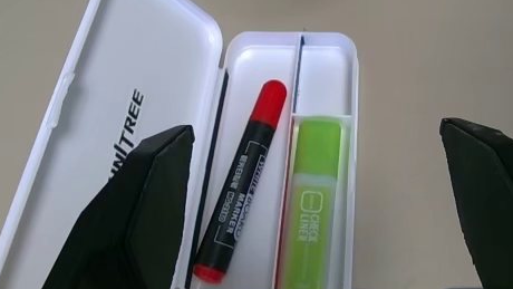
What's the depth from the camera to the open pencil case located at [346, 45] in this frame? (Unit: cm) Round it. 29 centimetres.
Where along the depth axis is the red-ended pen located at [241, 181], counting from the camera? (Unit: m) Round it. 0.25 metres.
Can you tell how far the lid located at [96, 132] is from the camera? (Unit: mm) 213 millimetres.
